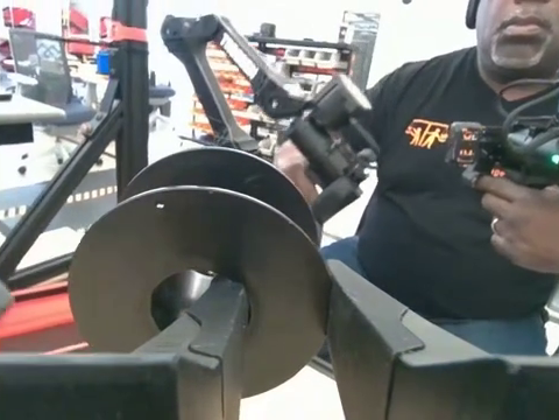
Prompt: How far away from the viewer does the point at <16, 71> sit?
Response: 2998 millimetres.

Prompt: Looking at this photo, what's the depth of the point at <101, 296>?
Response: The point at <101, 296> sits about 93 millimetres away.

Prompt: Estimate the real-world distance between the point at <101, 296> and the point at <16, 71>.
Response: Roughly 3813 millimetres in a straight line.

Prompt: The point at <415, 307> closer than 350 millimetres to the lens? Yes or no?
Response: no

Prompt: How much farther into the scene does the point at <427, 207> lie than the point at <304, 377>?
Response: The gap is 336 millimetres.

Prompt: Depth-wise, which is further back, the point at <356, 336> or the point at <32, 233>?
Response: The point at <32, 233> is the farther one.

